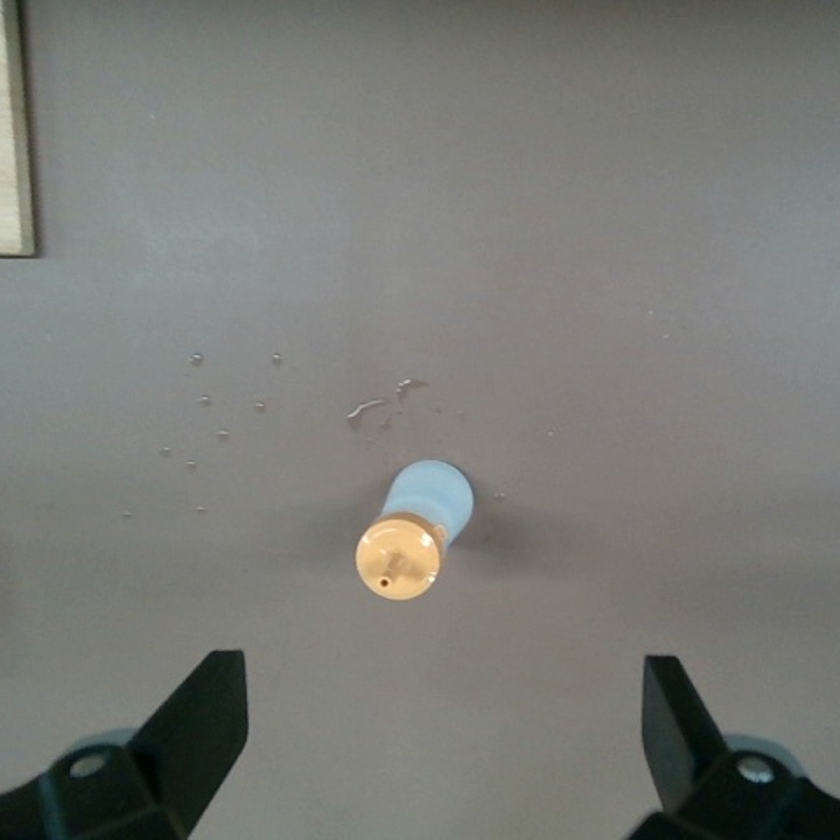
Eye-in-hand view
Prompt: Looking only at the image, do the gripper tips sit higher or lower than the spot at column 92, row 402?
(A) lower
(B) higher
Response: A

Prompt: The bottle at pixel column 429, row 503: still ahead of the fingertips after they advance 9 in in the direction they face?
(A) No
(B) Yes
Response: B

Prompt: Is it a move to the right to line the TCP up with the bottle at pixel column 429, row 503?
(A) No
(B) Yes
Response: A

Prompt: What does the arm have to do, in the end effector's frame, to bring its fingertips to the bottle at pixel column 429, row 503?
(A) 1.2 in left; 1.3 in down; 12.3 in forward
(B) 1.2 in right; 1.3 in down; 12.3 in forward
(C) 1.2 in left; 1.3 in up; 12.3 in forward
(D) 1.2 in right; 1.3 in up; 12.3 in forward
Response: A

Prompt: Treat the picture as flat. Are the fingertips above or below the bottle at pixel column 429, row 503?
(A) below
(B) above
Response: A

